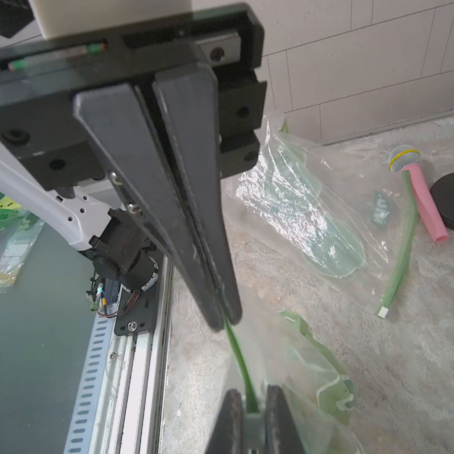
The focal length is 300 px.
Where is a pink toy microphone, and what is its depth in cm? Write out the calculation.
Location: (405, 158)
Endpoints: (399, 146), (433, 240)
Apparent size = √((433 - 399)² + (240 - 146)²) = 100 px
Physical size ≈ 16.5 cm
Depth = focal length × physical size / apparent size = 300 × 16.5 / 100 = 49.5 cm
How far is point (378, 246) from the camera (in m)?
0.50
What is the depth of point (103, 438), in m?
0.43
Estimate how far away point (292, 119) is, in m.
0.70
